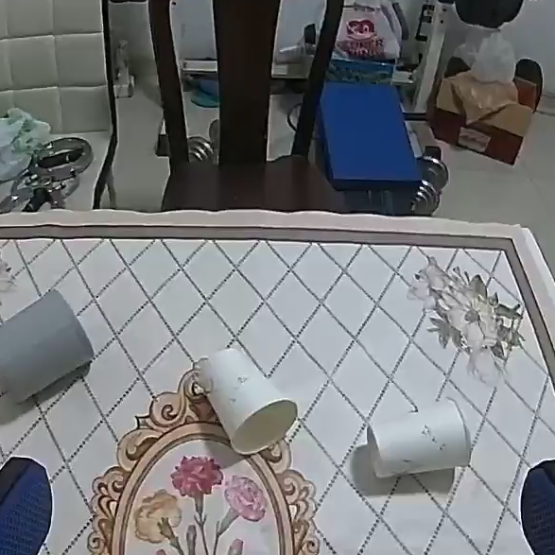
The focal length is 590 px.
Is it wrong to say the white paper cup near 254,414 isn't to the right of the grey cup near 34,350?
Yes
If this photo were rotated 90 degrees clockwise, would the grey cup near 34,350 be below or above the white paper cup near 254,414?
Above
